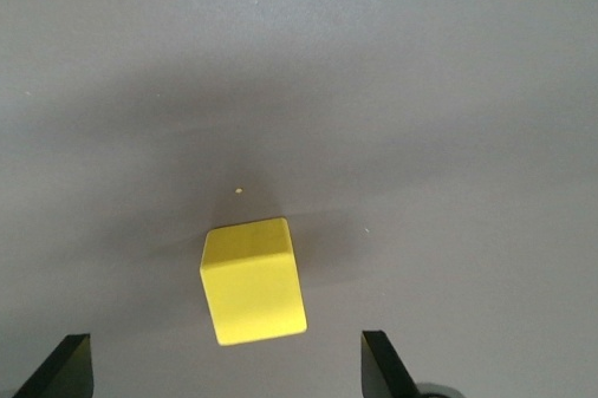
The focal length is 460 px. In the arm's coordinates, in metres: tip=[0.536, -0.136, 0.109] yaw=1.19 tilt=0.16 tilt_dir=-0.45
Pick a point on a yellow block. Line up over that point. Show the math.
Yellow block: at (252, 298)
Spot straight below the gripper: (236, 246)
Offset right in the image ~ 0.008 m
Offset up in the image ~ -0.024 m
Image right, in the arm's axes = (cos(yaw), sin(yaw)) = (cos(1.19), sin(1.19)) = (0.372, 0.928)
Image up, in the arm's axes = (-sin(yaw), cos(yaw)) = (-0.928, 0.372)
Move = offset right * image right + offset up * image up = 0.008 * (0.372, 0.928) + (-0.024) * (-0.928, 0.372) = (0.025, -0.002) m
New position = tip + move = (0.536, -0.136) + (0.025, -0.002) = (0.561, -0.138) m
Distance to move = sqrt(0.025**2 + (-0.002)**2) = 0.025 m
Already lined up (within 0.02 m)? 0.025 >= 0.02, so no
